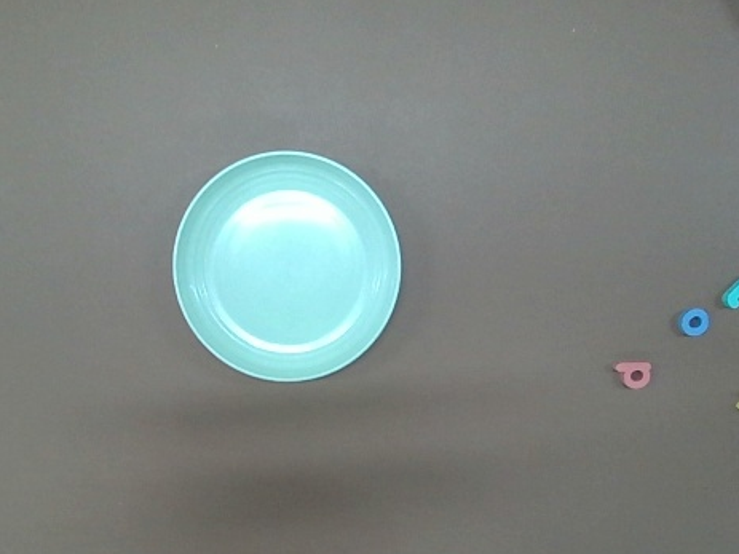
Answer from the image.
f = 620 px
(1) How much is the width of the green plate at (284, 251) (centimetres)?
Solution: My estimate is 19.5 cm.
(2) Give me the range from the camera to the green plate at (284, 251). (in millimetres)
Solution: Maybe 551 mm.
